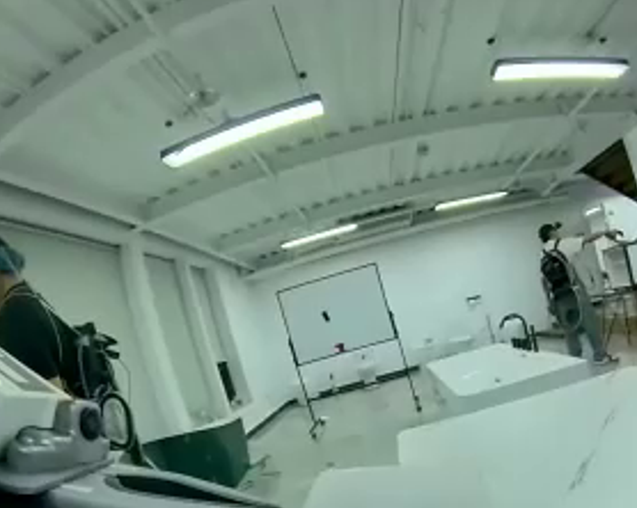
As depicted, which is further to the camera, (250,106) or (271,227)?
(271,227)

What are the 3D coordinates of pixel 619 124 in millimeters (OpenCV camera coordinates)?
(3534, -1937, 3473)

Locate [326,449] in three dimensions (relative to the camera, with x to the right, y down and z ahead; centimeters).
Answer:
(1.2, 195.2, 315.7)

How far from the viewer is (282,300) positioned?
4.24m

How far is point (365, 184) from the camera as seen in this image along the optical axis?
196.00 inches

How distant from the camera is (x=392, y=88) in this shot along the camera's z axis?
9.911 feet

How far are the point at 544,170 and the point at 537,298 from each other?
1.95m

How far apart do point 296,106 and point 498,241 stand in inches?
142.40

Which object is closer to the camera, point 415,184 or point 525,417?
point 525,417

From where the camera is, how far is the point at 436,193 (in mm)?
4975

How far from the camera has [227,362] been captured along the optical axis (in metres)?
5.29

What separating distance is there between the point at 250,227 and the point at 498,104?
144.00 inches

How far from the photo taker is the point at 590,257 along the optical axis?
216.33 inches

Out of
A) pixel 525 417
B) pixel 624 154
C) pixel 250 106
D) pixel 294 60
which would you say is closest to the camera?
pixel 525 417

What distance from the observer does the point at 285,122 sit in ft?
8.58

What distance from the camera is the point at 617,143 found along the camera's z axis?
399.3cm

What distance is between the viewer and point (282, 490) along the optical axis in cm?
245.6

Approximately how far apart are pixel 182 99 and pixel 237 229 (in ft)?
9.85

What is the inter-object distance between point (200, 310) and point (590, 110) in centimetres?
538.1

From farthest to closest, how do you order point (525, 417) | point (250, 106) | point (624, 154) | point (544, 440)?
point (624, 154)
point (250, 106)
point (525, 417)
point (544, 440)

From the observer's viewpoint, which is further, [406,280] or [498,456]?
[406,280]

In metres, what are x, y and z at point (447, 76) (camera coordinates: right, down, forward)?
(1.022, -1.591, 2.920)

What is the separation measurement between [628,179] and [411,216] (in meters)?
3.58
